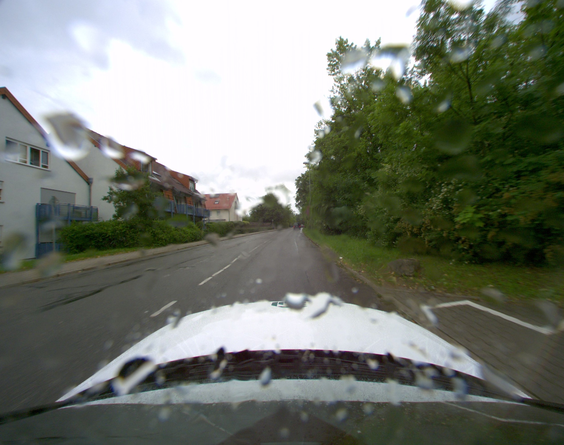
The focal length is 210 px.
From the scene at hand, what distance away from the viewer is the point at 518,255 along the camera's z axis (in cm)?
477

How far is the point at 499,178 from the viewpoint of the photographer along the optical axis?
4905 mm

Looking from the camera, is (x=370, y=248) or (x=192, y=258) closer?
(x=370, y=248)

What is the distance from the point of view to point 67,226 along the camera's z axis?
17.2 metres

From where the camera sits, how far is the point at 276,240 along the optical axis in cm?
1943

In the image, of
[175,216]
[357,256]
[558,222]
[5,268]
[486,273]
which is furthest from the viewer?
[175,216]

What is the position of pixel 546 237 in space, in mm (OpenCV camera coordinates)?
(5039, 303, 4088)

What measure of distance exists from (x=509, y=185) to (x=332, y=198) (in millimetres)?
14062

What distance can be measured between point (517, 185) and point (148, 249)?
715 inches

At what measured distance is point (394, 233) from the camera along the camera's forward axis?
28.3ft

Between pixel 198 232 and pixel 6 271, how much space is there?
14.3m

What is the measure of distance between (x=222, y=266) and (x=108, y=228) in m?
13.4

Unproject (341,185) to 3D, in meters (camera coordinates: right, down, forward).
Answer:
(4.27, -2.72, 16.18)

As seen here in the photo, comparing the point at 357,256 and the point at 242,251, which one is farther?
the point at 242,251

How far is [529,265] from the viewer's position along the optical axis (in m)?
4.56

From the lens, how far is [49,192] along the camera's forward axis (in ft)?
52.0

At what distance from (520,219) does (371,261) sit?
3.56 m

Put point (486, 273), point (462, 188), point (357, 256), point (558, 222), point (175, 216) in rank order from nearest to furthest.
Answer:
point (558, 222), point (486, 273), point (462, 188), point (357, 256), point (175, 216)

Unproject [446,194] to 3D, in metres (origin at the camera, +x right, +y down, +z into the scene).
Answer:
(4.14, -0.69, 5.44)

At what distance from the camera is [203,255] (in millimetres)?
10999

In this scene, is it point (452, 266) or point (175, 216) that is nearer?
point (452, 266)

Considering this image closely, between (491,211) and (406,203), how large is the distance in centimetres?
335

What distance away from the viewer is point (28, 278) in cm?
703
